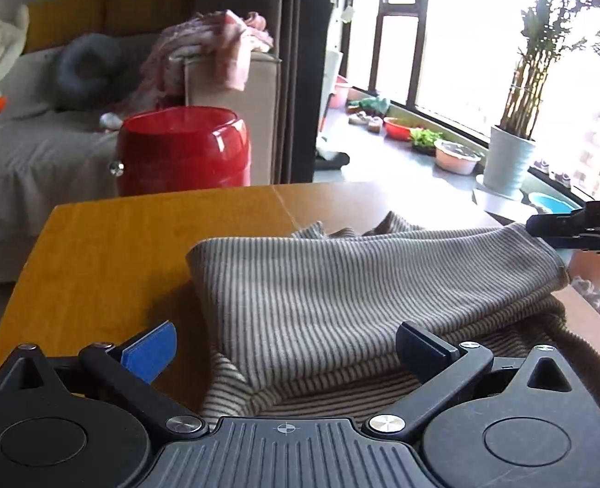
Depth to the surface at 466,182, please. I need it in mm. 2021
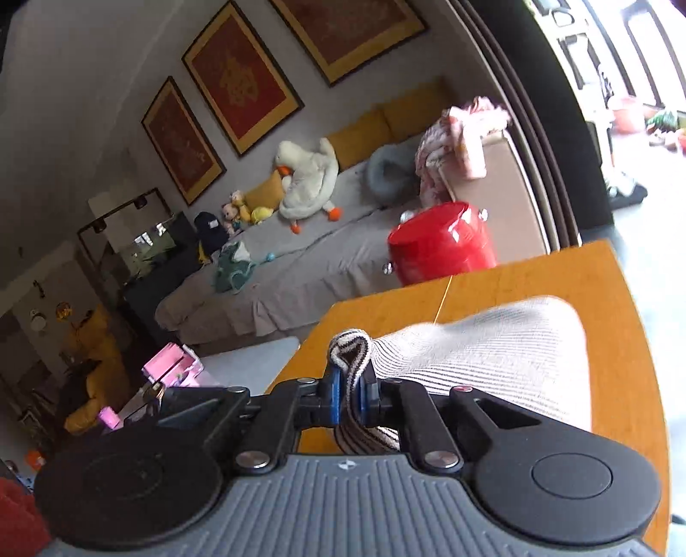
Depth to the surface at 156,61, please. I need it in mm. 1774
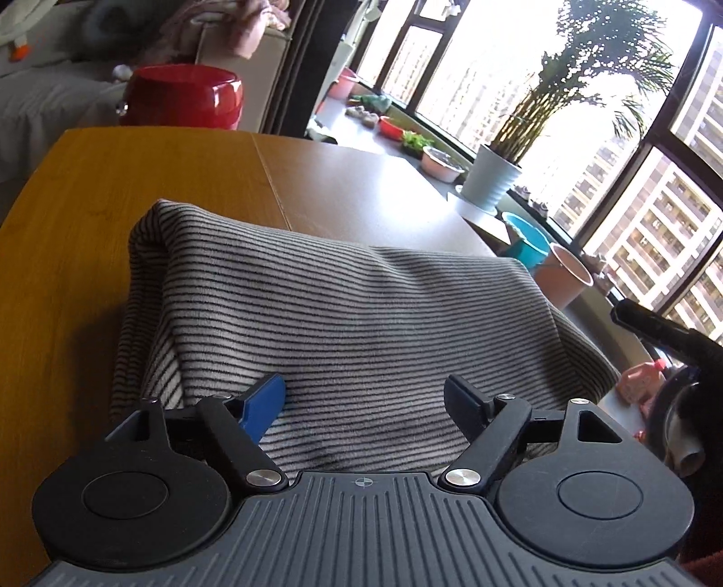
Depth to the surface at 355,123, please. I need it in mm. 2620
